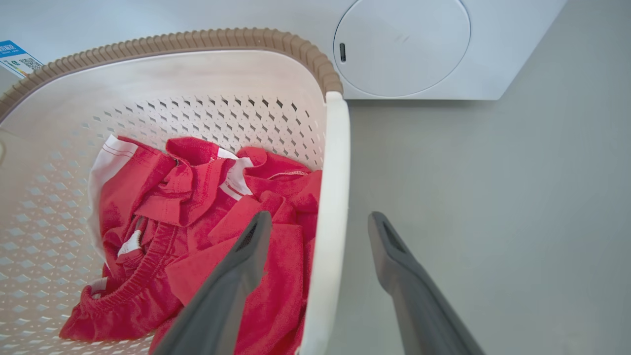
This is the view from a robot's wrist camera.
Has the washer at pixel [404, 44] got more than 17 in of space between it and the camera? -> no
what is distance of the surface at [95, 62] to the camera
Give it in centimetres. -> The camera is 20.0 cm from the surface at [95, 62].
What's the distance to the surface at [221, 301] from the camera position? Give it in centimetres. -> That's 6.9 cm.
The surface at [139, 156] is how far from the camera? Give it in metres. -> That's 0.274 m.
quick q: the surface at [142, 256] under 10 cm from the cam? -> no
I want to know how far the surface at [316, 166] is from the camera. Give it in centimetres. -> Somewhere near 23.7 cm.
